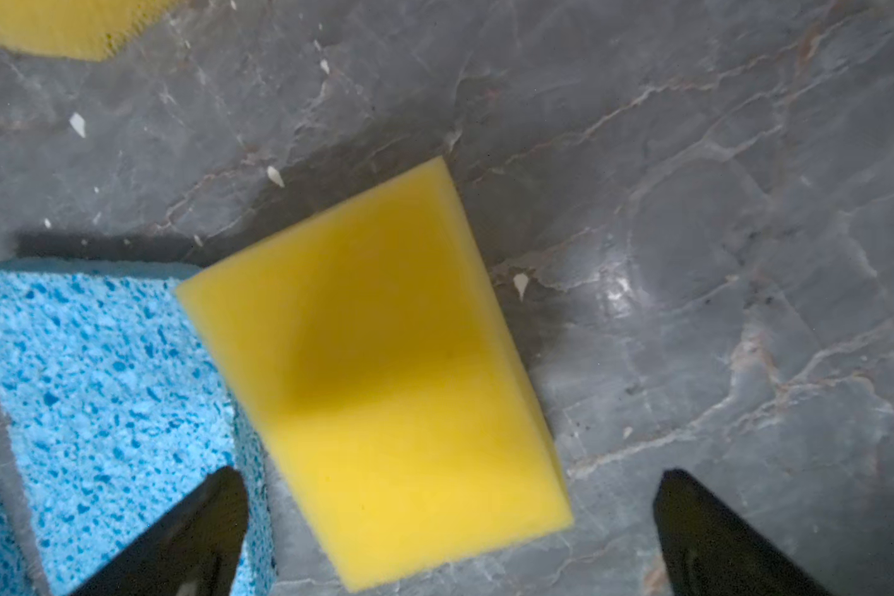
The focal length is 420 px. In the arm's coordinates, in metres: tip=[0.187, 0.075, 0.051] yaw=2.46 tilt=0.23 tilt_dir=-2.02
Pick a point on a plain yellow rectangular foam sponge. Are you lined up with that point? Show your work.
Plain yellow rectangular foam sponge: at (379, 372)
Spot straight below the gripper: (463, 441)
Gap right in the image ≈ -0.021 m
Gap up in the image ≈ 0.018 m
Image right, in the arm's axes = (cos(yaw), sin(yaw)) = (cos(2.46), sin(2.46)) = (-0.777, 0.630)
Image up, in the arm's axes = (-sin(yaw), cos(yaw)) = (-0.630, -0.777)
Move = gap right × image right + gap up × image up = -0.021 × (-0.777, 0.630) + 0.018 × (-0.630, -0.777) = (0.005, -0.027) m
New position = tip + move = (0.187, 0.075) + (0.005, -0.027) = (0.192, 0.048) m
Distance to move = √(0.005² + (-0.027)²) = 0.027 m
Lined up (within 0.02 m)? 0.027 ≥ 0.02, so no
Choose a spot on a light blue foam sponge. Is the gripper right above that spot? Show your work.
Light blue foam sponge: at (96, 378)
Spot straight below the gripper: (463, 441)
Gap right in the image ≈ -0.113 m
Gap up in the image ≈ 0.003 m
Image right, in the arm's axes = (cos(yaw), sin(yaw)) = (cos(2.46), sin(2.46)) = (-0.777, 0.630)
Image up, in the arm's axes = (-sin(yaw), cos(yaw)) = (-0.630, -0.777)
Move = gap right × image right + gap up × image up = -0.113 × (-0.777, 0.630) + 0.003 × (-0.630, -0.777) = (0.086, -0.074) m
New position = tip + move = (0.187, 0.075) + (0.086, -0.074) = (0.273, 0.001) m
Distance to move = √(0.086² + (-0.074)²) = 0.113 m
Lined up (within 0.02 m)? 0.113 ≥ 0.02, so no
